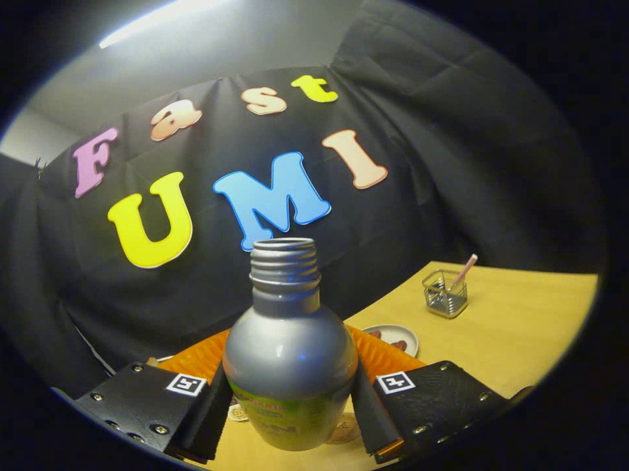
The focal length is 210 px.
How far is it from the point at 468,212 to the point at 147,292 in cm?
124.3

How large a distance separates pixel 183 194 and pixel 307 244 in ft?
2.103

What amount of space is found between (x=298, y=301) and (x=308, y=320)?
11 millimetres

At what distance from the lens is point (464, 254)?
0.842 meters

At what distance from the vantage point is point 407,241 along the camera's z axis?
2.662 ft

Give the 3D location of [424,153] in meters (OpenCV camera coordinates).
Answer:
(0.517, -0.436, 0.835)

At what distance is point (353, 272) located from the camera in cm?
71.4

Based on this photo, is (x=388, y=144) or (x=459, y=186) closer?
(x=459, y=186)

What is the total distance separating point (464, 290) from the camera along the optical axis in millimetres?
411

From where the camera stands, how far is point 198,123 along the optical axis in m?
0.621

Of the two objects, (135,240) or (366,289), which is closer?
(135,240)

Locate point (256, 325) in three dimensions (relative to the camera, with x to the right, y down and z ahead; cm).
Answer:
(-2.4, 4.4, 8.2)

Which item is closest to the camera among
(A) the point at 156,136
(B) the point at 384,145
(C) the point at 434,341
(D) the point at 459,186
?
(C) the point at 434,341

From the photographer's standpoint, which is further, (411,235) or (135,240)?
(411,235)

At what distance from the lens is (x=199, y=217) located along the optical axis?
1.884 ft

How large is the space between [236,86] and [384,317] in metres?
1.177

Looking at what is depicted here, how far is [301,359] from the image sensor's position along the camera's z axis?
0.070 m

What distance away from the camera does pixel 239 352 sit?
0.075 meters

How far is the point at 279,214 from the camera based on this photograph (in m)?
0.658

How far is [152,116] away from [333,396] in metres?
1.080

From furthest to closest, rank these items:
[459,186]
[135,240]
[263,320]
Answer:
[459,186]
[135,240]
[263,320]

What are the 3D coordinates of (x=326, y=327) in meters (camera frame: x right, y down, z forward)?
(0.006, 0.046, 0.085)

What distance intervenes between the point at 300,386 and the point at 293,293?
1.80 inches
